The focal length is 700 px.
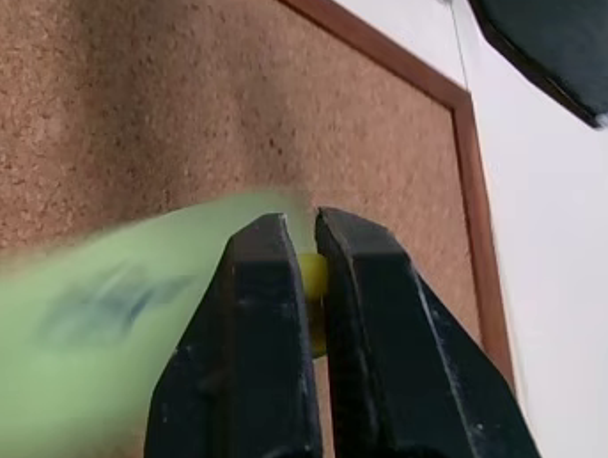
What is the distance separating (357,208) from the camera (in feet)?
0.863

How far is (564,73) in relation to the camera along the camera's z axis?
13.3 centimetres

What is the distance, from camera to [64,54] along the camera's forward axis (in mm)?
186

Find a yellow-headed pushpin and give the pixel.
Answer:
(311, 274)

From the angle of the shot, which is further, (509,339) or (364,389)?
(509,339)

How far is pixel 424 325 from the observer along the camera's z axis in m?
0.073

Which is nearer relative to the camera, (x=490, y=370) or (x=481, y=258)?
(x=490, y=370)

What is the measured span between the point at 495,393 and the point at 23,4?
0.539 ft

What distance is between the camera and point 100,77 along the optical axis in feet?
0.631

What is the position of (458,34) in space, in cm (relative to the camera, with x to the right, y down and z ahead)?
(8.9, -11.2, 40.5)

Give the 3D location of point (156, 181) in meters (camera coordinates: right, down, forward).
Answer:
(-0.042, -0.013, 0.197)

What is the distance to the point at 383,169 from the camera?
28.5 cm

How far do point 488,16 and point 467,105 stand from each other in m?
0.220

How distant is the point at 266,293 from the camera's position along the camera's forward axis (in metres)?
0.076

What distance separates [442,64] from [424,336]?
0.327m

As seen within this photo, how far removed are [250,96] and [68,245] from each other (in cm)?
9.4

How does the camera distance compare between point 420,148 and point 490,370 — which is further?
point 420,148

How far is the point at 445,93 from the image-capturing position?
340 millimetres
